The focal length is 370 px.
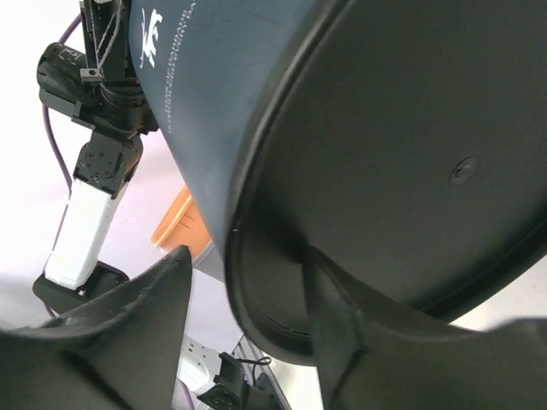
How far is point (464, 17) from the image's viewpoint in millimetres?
106

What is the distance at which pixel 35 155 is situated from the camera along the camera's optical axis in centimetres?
75.9

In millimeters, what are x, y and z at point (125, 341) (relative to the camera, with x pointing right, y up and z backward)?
(-28, -26, -68)

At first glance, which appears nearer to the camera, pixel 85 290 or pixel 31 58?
pixel 85 290

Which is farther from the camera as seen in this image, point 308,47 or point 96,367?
point 308,47

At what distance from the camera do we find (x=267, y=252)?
12.3 centimetres

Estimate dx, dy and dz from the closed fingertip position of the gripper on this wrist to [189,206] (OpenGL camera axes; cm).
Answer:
(-13.1, 1.6, -46.0)

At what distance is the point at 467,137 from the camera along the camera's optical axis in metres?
0.15

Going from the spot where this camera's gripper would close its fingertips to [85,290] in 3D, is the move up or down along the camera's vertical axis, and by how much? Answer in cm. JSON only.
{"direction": "down", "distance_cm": 10.6}

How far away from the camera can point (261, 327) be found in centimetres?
13.9

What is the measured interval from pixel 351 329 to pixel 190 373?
59.3cm

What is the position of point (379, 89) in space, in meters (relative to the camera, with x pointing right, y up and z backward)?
(0.030, 0.033, -0.106)

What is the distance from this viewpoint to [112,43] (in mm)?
285

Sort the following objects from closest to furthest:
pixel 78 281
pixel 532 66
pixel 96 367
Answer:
pixel 96 367 → pixel 532 66 → pixel 78 281

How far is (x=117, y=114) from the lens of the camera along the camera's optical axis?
1.284ft

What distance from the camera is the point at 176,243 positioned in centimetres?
64.1

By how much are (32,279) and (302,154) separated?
0.90 meters

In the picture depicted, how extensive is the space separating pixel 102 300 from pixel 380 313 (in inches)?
2.52

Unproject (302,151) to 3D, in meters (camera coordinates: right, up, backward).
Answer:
(0.008, 0.015, -0.106)

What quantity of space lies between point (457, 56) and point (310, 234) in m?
0.07

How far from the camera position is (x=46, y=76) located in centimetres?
36.9

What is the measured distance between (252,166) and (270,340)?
0.08 metres

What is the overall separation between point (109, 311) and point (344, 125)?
80 mm

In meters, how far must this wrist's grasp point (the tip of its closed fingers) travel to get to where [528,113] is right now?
0.13

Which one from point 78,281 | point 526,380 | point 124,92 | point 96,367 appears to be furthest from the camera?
point 78,281

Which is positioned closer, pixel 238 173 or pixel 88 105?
pixel 238 173

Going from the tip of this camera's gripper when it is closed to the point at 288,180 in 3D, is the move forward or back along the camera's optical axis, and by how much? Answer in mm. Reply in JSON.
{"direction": "back", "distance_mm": 40}
